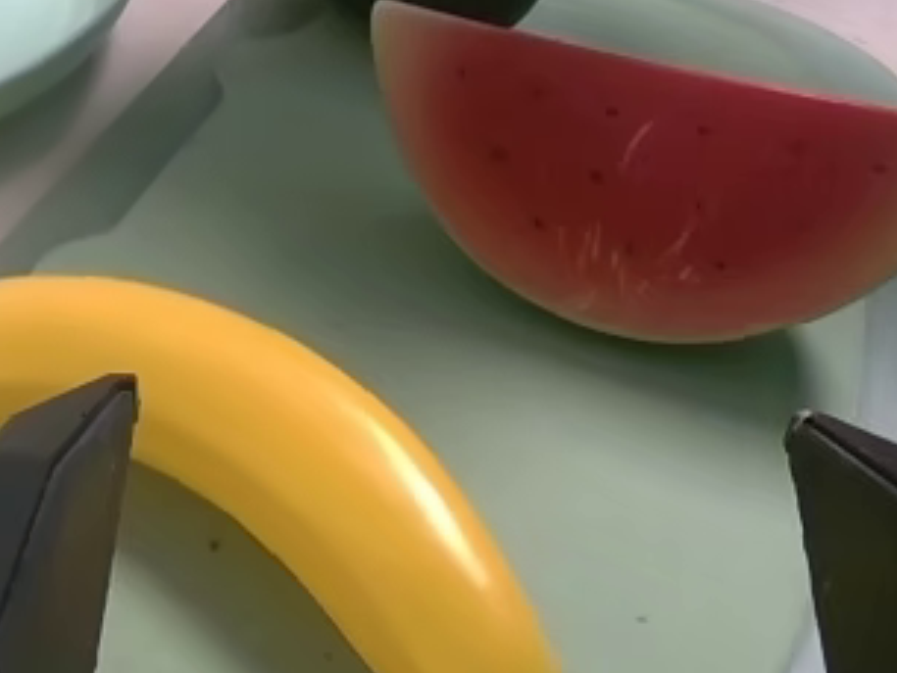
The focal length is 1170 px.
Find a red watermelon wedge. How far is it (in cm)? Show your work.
Position in the image: (657, 201)
Opposite edges: (637, 335), (693, 70)
Size in the image = sqrt((693 - 637)**2 + (335 - 70)**2) = 271 px
Real size ~ 5.8 cm
Depth = focal length * real size / size in the image = 1170 * 5.8 / 271 = 25.0 cm
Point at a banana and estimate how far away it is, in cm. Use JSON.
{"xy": [254, 421], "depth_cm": 21.0}
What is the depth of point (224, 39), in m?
0.346
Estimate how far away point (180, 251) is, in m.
0.281
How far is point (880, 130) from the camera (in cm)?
22.3
